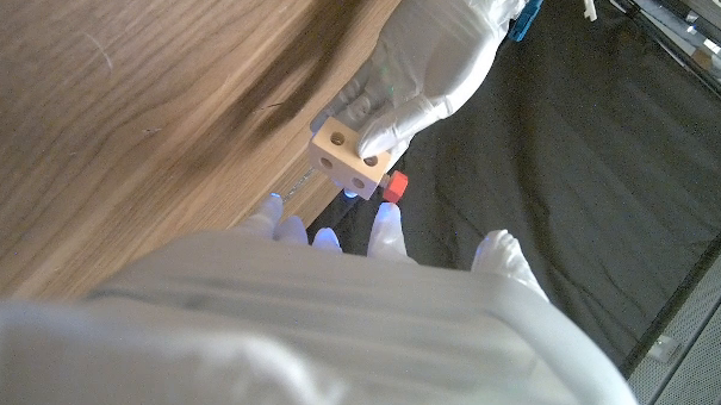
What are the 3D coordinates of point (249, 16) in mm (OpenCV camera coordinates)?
(-80, -124, 192)

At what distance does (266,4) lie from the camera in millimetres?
196

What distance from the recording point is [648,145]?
74.2 centimetres

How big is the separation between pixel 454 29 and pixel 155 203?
287 millimetres

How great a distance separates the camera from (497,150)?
2.460 feet

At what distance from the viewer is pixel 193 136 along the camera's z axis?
0.224 m

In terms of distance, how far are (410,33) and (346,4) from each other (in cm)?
8.2

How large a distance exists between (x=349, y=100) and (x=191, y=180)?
0.169 m

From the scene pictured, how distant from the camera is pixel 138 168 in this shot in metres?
0.203

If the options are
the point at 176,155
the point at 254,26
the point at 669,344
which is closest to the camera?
the point at 254,26

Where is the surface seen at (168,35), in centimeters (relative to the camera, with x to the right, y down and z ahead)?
(-11.5, -9.3, 16.0)

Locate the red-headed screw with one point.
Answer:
(393,186)

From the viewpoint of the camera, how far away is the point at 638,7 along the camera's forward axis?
0.805 meters

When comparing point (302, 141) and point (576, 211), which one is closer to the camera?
point (302, 141)

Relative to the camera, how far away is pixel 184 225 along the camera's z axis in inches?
11.50

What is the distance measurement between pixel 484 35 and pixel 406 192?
54.8 centimetres

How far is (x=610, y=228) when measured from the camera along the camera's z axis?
71.3 cm

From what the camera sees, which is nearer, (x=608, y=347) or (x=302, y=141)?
(x=302, y=141)

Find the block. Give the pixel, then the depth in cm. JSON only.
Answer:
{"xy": [345, 157], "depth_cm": 22.2}
